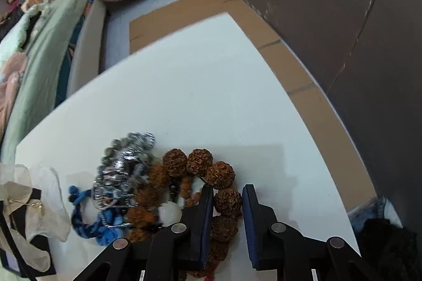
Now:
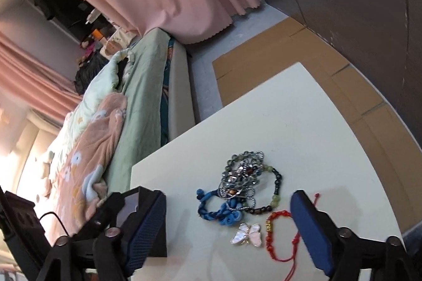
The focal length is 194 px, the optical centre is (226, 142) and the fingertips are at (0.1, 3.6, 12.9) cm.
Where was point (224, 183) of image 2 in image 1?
[98, 185]
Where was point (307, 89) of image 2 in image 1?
[234, 45]
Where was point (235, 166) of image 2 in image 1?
[117, 158]
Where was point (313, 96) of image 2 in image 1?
[243, 55]
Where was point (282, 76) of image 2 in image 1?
[201, 26]
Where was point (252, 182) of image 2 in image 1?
[134, 185]
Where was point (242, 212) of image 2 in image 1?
[125, 230]
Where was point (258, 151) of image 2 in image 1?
[147, 133]
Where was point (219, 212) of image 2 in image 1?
[94, 227]
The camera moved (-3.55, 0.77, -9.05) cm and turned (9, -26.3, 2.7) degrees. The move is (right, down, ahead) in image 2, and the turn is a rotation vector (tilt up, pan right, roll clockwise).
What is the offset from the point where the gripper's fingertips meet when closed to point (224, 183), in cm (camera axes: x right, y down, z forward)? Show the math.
In image 1: (98, 185)
Lens distortion: too large to triangulate
Depth by eye ≈ 25.8 cm
Right of the camera ≈ -0.2 cm
Down from the camera ≈ 5.6 cm
Offset = (right, down, depth) − fingertips = (-0.2, 5.6, 25.8) − (0.1, 3.6, 12.9) = (-0.3, 2.0, 12.9) cm
Between the fingers? no
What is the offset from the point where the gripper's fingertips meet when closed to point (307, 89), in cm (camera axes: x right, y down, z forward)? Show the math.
In image 1: (234, 45)
Lens distortion: noticeable, but triangulation still works here
Corrected for the turn = (234, 45) rotated by (-9, 26.3, -2.7) degrees = (324, 69)
Parallax in y = 69 − 89 = -20 px
Pixels from centre = 69 − 142 = -73 px
Depth = (focal length × move down − pixels from centre × move ahead) ÷ parallax = (194 × 0.77 − (-73) × (-9.05)) ÷ (-20) = (149.38 − 660.65) ÷ (-20) = -511.27 ÷ (-20) = 25.6 cm
Right of the camera ≈ 11.8 cm
Down from the camera ≈ -7.7 cm
Offset = (right, down, depth) − fingertips = (11.8, -7.7, 25.6) − (0.1, 3.6, 12.9) = (11.7, -11.3, 12.7) cm
Between the fingers? no
